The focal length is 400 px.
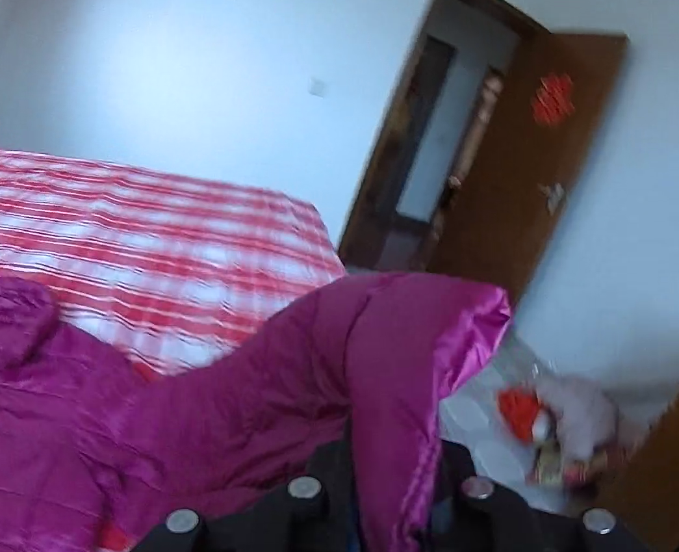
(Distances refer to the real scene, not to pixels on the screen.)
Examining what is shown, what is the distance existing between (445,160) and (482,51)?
1.365 meters

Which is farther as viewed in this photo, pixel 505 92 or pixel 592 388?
pixel 505 92

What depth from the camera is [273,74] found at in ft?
6.573

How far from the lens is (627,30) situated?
150.7cm

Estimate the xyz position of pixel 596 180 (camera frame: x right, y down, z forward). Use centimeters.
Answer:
(135.0, -54.9, 177.5)

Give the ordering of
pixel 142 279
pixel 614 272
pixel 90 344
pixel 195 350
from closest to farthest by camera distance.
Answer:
pixel 90 344 < pixel 195 350 < pixel 142 279 < pixel 614 272

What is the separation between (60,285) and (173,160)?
1.719 metres

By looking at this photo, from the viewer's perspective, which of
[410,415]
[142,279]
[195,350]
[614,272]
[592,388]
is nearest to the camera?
[410,415]

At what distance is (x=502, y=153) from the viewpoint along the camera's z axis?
244.6 cm

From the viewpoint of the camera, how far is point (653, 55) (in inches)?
53.74

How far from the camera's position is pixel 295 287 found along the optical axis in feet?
2.400

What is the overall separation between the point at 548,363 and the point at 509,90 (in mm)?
1888

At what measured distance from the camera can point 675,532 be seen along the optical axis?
0.586 meters

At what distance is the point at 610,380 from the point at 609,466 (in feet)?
2.184

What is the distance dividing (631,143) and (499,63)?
2870 millimetres

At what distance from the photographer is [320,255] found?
0.922 metres

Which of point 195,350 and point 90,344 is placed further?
point 195,350

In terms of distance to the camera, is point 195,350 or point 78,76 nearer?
point 195,350

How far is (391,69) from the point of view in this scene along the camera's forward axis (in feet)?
7.035

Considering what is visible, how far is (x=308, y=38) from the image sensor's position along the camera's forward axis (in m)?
1.959

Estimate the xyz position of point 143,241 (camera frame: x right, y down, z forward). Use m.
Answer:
(-0.396, -0.076, 0.737)

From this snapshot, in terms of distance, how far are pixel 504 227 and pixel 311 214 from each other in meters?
1.585

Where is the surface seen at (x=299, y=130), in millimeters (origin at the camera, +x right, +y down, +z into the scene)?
(-243, -835, 2181)
